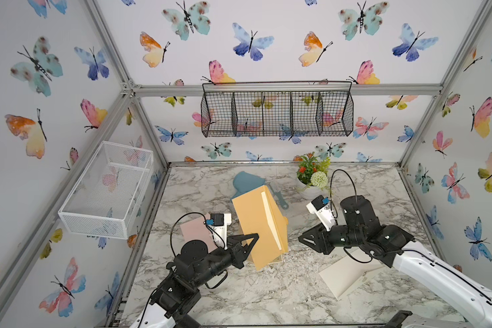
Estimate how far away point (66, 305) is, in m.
0.689
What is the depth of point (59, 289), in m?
0.670
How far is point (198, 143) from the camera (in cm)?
118.8
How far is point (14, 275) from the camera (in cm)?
49.2
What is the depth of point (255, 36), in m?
0.839
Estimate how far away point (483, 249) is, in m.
0.793
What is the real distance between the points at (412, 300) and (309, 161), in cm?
60.7
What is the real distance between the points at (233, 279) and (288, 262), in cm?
20.6
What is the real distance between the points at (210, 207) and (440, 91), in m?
1.015
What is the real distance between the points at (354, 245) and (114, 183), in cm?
84.7
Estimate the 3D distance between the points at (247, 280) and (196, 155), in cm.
68.0
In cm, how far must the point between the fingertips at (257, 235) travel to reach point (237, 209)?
10.0
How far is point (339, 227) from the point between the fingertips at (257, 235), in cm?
22.8
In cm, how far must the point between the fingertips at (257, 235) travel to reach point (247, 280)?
26.0
